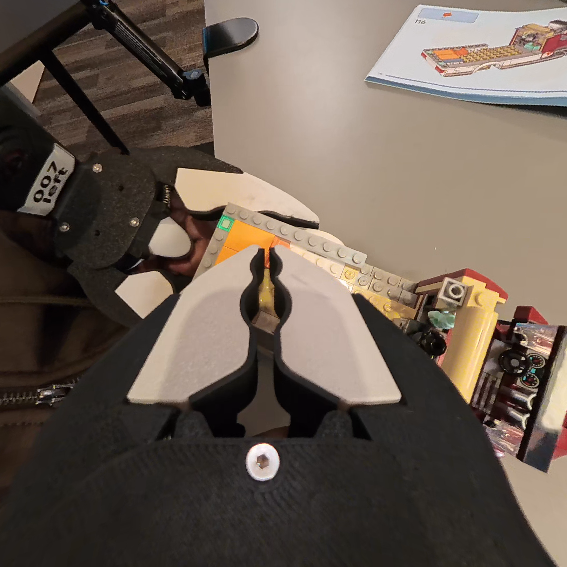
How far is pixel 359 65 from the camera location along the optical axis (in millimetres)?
276

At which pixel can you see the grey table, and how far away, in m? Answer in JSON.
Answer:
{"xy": [406, 167], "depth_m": 0.225}

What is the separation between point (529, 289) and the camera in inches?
7.15

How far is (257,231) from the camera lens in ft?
0.49

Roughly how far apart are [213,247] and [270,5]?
0.39m

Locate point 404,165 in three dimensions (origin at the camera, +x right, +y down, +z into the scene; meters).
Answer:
(0.096, -0.096, 0.226)

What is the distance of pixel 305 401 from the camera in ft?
0.23

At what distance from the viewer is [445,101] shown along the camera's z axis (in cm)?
24.5

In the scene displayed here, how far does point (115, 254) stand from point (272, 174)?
0.14 meters

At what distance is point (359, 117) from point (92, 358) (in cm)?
28.4

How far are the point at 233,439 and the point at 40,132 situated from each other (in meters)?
0.15

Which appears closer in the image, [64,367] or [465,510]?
[465,510]

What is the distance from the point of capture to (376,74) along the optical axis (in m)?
0.26

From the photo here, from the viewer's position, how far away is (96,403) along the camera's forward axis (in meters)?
0.06

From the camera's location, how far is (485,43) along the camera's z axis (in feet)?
0.84

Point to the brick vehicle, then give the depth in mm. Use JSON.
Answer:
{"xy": [479, 349], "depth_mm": 100}

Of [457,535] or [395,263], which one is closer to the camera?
[457,535]

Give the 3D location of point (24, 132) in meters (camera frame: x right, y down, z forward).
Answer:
(-0.107, -0.063, 0.107)

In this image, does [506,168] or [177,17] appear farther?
[177,17]
